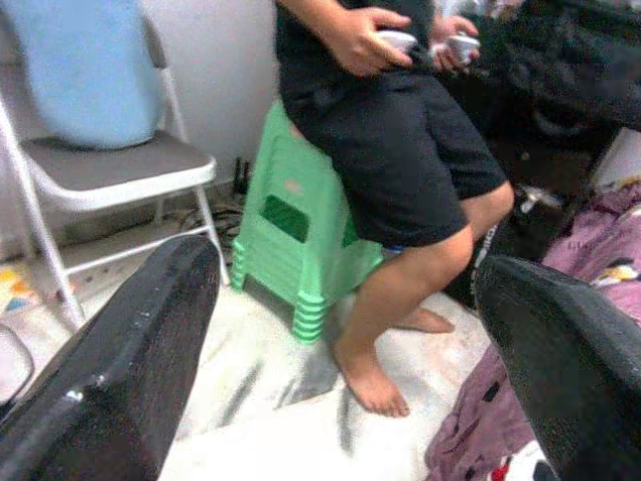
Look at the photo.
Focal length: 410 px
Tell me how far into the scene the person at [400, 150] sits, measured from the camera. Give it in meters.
0.738 meters.
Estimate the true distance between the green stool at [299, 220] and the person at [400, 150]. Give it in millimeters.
332 millimeters.
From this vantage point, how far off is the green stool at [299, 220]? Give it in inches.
38.7 inches.
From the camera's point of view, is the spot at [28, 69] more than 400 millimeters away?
Yes.
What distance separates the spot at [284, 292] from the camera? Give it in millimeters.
1066 millimeters.
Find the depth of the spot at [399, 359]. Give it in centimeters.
109.3 centimeters.
